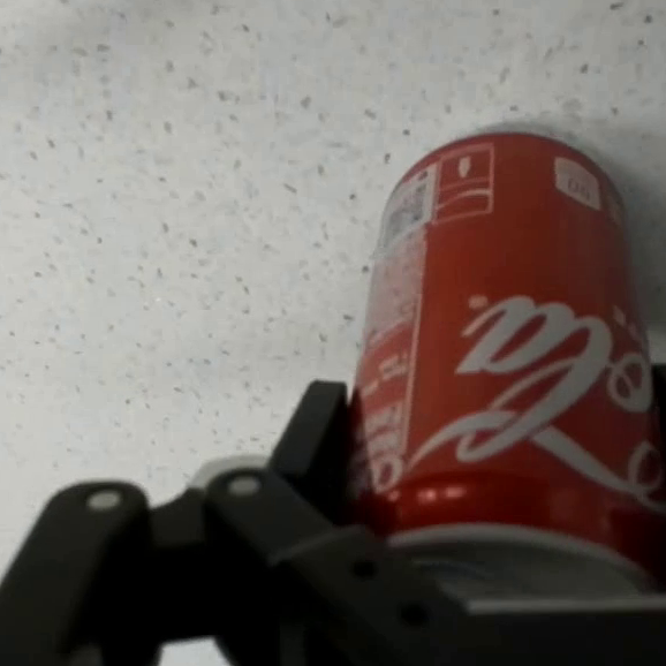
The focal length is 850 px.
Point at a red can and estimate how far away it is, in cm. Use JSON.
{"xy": [509, 472], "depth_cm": 12.1}
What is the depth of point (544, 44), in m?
0.174
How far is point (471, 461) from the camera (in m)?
0.123
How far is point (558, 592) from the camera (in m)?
0.118
